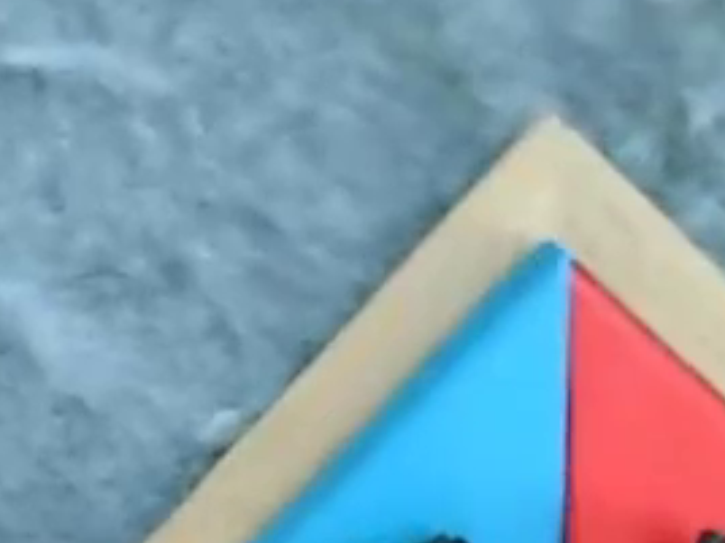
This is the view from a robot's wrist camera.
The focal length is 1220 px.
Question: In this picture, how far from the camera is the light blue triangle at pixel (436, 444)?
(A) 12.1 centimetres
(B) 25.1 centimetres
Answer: (A) 12.1 centimetres

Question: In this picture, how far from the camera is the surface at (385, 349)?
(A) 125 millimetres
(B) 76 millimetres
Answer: (A) 125 millimetres

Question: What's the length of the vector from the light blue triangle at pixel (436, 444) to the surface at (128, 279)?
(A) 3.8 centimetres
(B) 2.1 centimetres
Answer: (A) 3.8 centimetres

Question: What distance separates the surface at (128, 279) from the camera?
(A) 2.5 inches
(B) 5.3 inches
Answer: (B) 5.3 inches

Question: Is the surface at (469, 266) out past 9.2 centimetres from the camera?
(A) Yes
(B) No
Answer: (A) Yes

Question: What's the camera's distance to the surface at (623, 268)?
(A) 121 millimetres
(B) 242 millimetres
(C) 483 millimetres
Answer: (A) 121 millimetres

